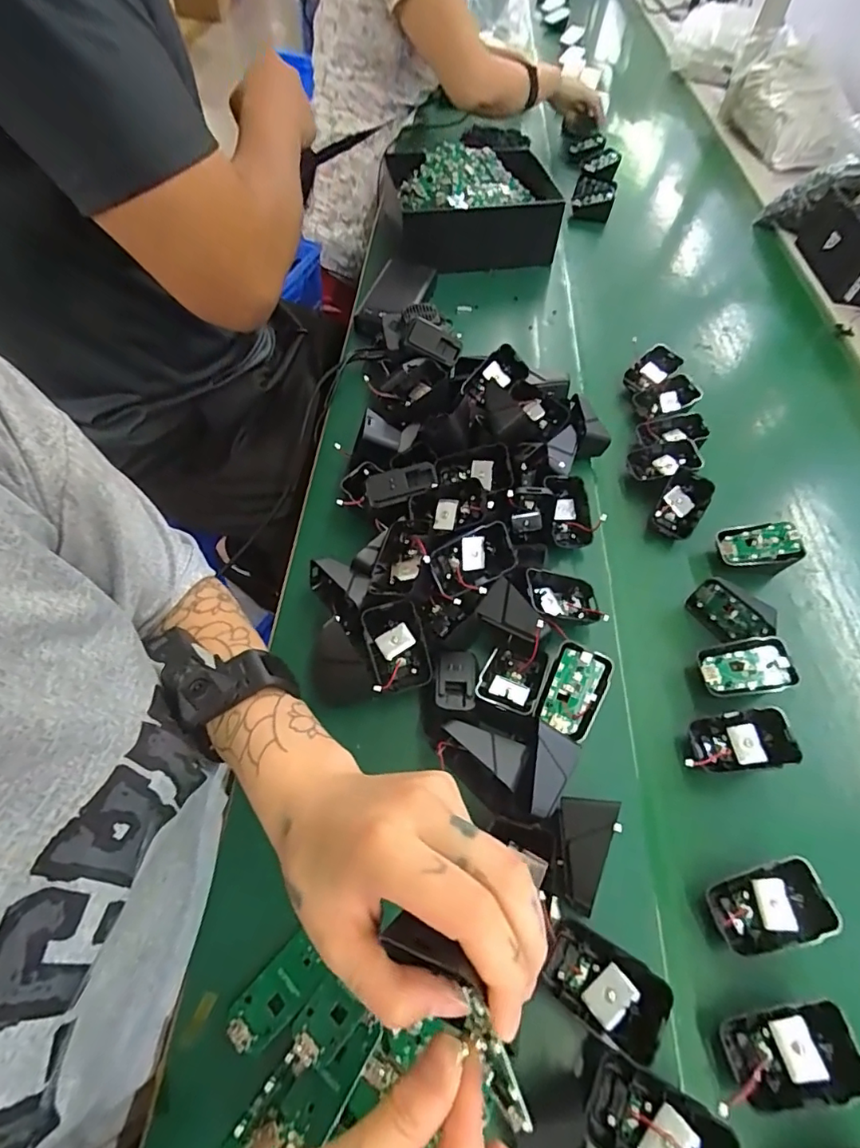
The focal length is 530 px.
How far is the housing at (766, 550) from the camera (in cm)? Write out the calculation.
Opposite edges: (716, 556), (804, 544)
True size: about 8.5 cm
Size in the image = sqrt((804 - 716)^2 + (556 - 544)^2) = 89 px
Depth = focal length * true size / size in the image = 530 * 8.5 / 89 = 50.6 cm
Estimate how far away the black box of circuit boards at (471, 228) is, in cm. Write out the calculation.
Opposite edges: (380, 213), (564, 208)
True size: about 27.9 cm
Size in the image = sqrt((564 - 380)^2 + (213 - 208)^2) = 184 px
Depth = focal length * true size / size in the image = 530 * 27.9 / 184 = 80.4 cm
